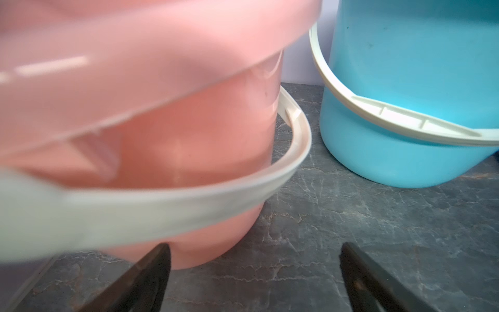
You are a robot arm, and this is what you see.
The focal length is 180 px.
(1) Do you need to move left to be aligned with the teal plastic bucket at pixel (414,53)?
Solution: no
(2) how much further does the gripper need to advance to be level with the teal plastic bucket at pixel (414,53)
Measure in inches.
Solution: 2.6
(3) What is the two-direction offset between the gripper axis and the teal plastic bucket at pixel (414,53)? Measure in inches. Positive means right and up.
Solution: [4.2, 3.6]
